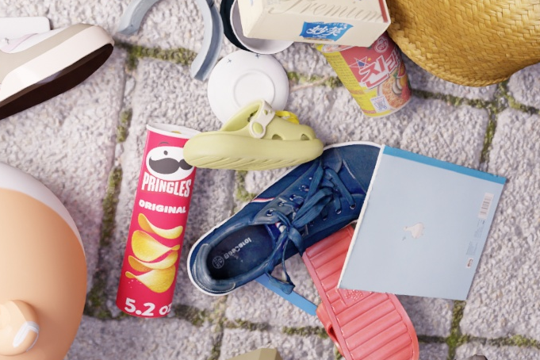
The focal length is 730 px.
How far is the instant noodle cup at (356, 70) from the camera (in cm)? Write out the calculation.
Edges: (329, 45), (382, 116)
Real size parallel to the image plane ≈ 11.0 cm
Size in the image = √((382 − 329)² + (116 − 45)²) = 89 px
Distance from the camera = focal length × real size ÷ size in the image = 730 × 11.0 ÷ 89 = 90.2 cm
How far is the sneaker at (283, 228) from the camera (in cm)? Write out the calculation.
Edges: (187, 271), (379, 151)
Real size parallel to the image plane ≈ 27.0 cm
Size in the image = √((379 − 187)² + (271 − 151)²) = 226 px
Distance from the camera = focal length × real size ÷ size in the image = 730 × 27.0 ÷ 226 = 87.2 cm
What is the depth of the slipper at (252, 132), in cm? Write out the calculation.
Edges: (183, 146), (323, 146)
Real size parallel to the image plane ≈ 16.5 cm
Size in the image = 323 − 183 = 140 px
Distance from the camera = focal length × real size ÷ size in the image = 730 × 16.5 ÷ 140 = 86.0 cm
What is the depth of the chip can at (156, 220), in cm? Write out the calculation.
Edges: (177, 126), (143, 318)
Real size parallel to the image plane ≈ 23.3 cm
Size in the image = √((177 − 143)² + (318 − 126)²) = 195 px
Distance from the camera = focal length × real size ÷ size in the image = 730 × 23.3 ÷ 195 = 87.2 cm
